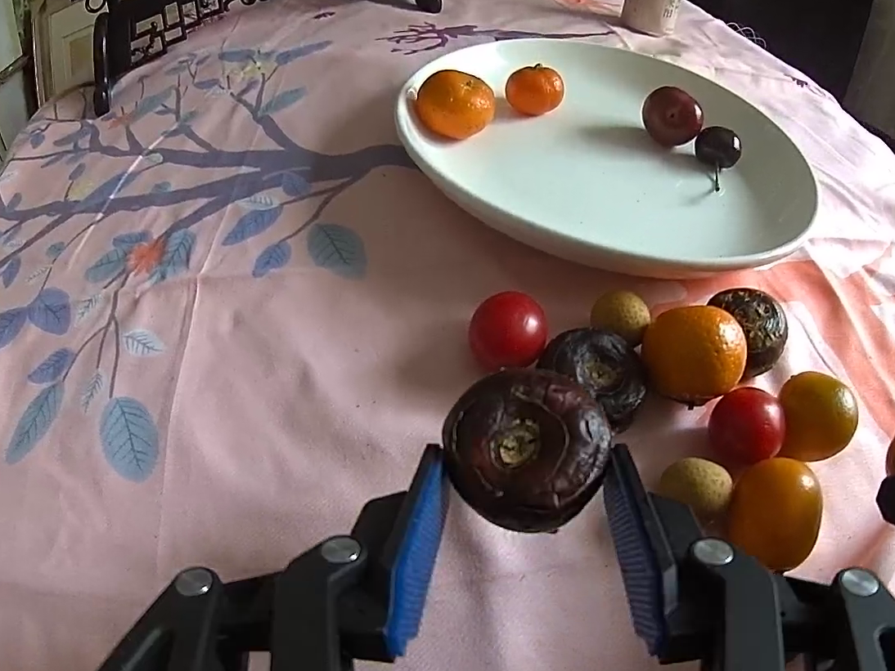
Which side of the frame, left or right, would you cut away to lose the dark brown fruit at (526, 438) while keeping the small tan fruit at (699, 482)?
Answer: Left.
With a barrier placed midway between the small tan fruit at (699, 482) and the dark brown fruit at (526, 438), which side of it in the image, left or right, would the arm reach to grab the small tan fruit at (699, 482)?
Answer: Right.
